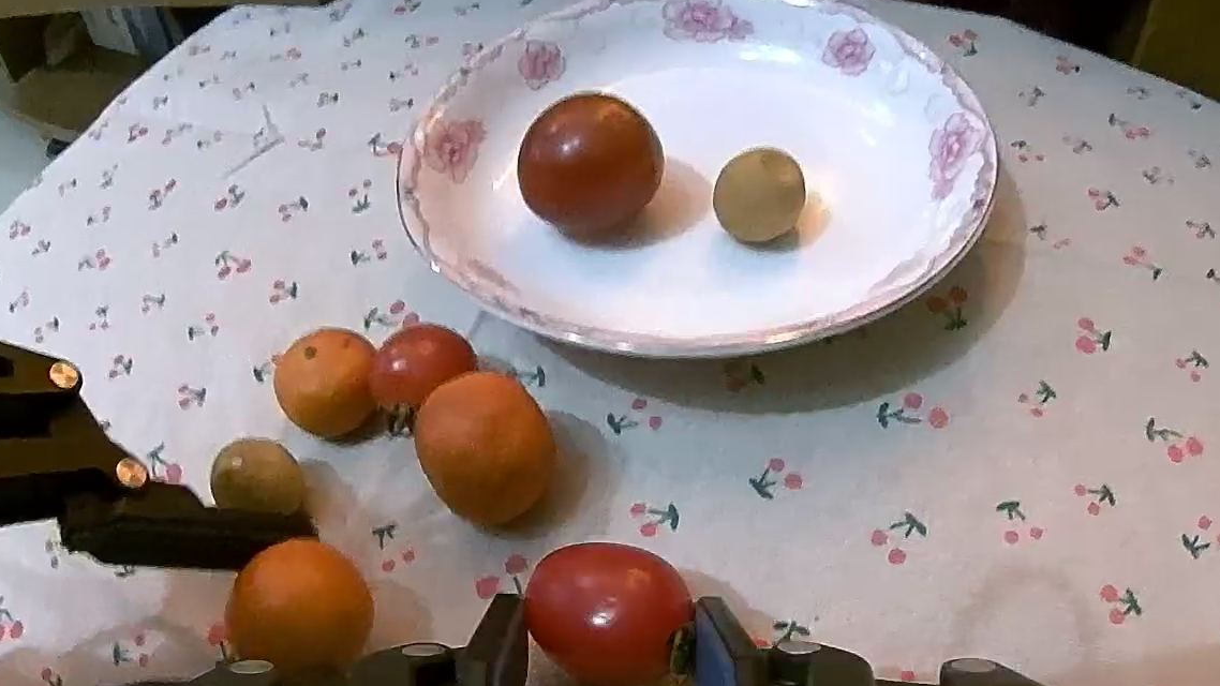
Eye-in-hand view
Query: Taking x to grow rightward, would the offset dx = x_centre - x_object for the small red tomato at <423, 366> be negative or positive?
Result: positive
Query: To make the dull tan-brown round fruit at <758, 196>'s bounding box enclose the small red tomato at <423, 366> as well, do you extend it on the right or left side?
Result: left
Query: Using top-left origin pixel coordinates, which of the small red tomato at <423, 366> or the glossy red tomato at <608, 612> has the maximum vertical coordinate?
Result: the glossy red tomato
